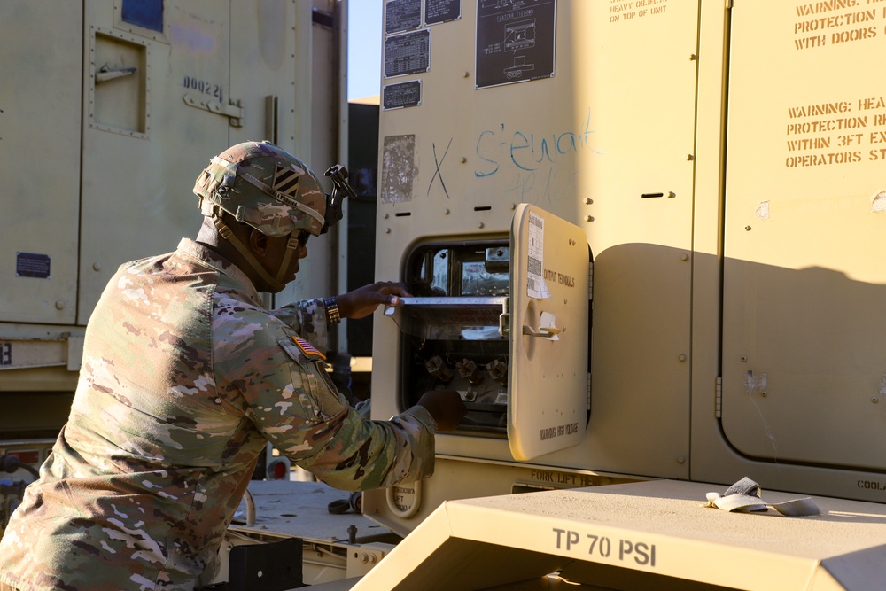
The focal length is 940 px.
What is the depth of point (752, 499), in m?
1.812
